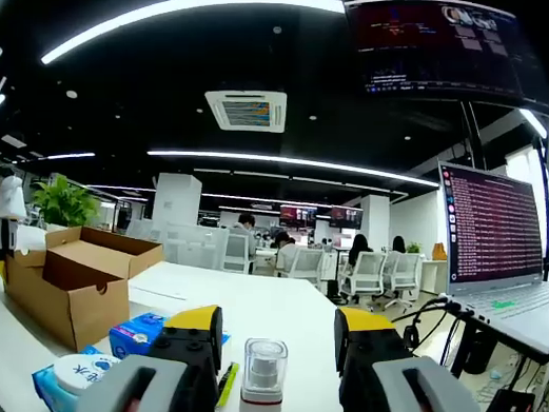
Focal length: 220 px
What is the depth value of the white table seen at column 262, row 311? [feet] Round it. Roughly 2 ft.
What is the depth value of the surface at column 371, row 126? [feet] Round it. Roughly 10 ft.
What is the depth value of the surface at column 402, row 213? [feet] Round it. Roughly 16 ft.
